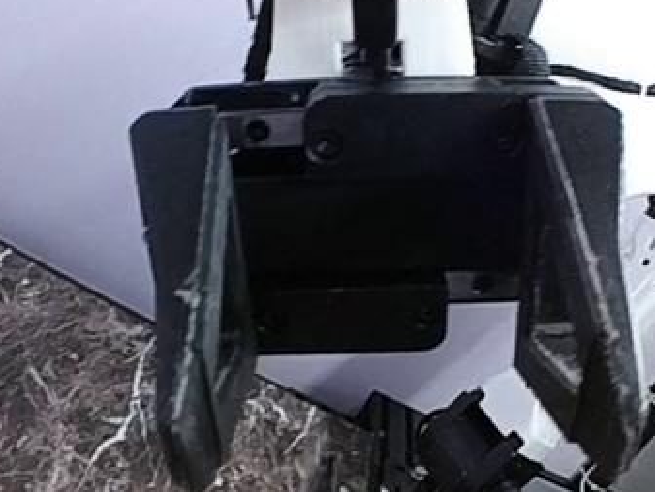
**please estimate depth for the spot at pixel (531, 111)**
13.5cm

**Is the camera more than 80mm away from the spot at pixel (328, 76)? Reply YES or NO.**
YES

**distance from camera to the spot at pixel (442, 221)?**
15.6cm

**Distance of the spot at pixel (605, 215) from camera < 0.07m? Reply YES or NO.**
NO

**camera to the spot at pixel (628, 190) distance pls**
31.4cm

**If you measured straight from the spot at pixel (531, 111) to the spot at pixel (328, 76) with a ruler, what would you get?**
5.3cm

